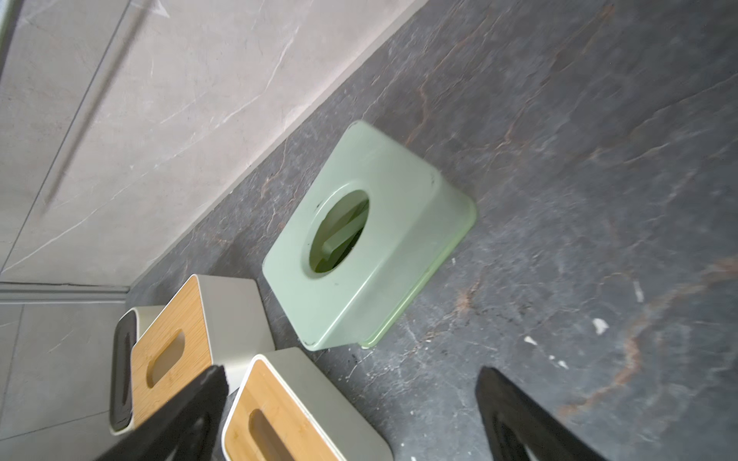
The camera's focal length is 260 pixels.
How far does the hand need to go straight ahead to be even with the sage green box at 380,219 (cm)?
12.3 centimetres
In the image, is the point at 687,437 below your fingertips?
yes
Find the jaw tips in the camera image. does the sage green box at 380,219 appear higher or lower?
higher
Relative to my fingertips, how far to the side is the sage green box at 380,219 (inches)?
0.7 inches to the right
